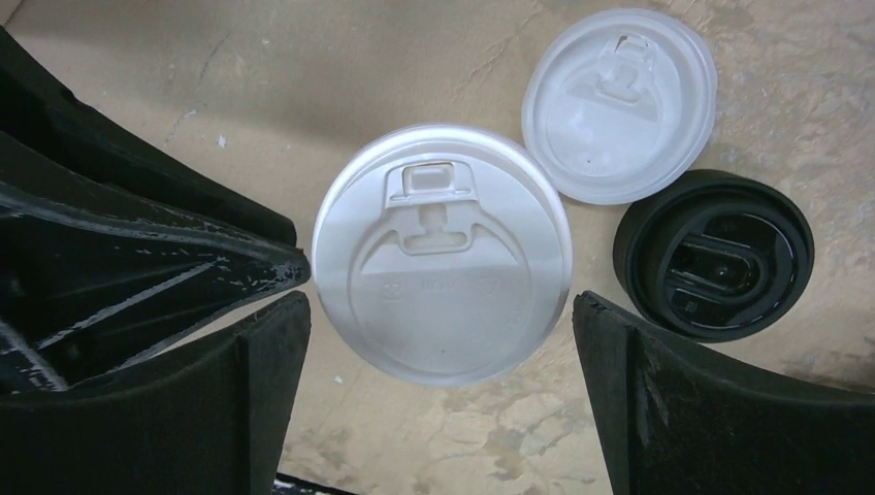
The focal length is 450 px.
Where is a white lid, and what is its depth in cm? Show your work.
Location: (621, 95)
Edges: (523, 106), (715, 106)
Size in pixels = 715 − 523 = 192 px
Physical size ≈ 9.1 cm
Depth = focal length × physical size ÷ size in pixels = 450 × 9.1 ÷ 192 = 21.3 cm
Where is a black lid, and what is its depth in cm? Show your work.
Location: (712, 241)
Edges: (673, 184), (759, 329)
Size in pixels = √((759 − 673)² + (329 − 184)²) = 169 px
Physical size ≈ 8.5 cm
Depth = focal length × physical size ÷ size in pixels = 450 × 8.5 ÷ 169 = 22.6 cm
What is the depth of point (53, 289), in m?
0.12
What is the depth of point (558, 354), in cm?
28.5
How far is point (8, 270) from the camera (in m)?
0.11
